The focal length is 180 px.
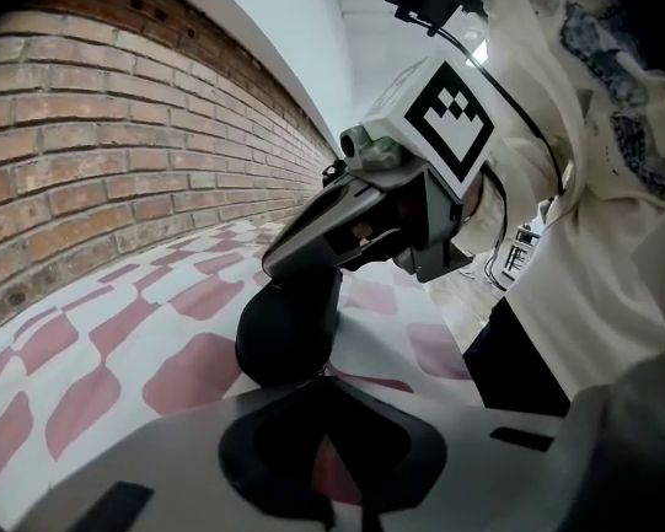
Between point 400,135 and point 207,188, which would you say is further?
point 207,188

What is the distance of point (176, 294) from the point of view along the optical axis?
0.185 metres

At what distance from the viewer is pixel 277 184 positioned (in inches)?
39.41

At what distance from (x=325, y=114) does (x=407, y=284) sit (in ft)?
4.898

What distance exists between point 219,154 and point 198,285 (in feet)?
1.828

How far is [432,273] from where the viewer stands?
6.05 inches

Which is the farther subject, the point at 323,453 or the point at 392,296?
the point at 392,296

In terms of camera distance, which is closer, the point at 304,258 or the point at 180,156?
the point at 304,258

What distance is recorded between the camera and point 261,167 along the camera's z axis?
805 millimetres

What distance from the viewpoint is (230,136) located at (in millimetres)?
559

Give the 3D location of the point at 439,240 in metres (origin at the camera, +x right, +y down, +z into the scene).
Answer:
(0.066, -0.017, 0.108)

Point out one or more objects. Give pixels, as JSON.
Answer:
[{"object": "glasses case", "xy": [285, 327]}]

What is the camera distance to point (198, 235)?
44.3 centimetres

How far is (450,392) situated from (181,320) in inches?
9.95

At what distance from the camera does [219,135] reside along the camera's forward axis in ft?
1.653

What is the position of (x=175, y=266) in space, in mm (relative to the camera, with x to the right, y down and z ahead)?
(-273, -7, 263)

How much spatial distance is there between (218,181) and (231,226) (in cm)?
18.0

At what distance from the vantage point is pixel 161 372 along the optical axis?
9.5 centimetres
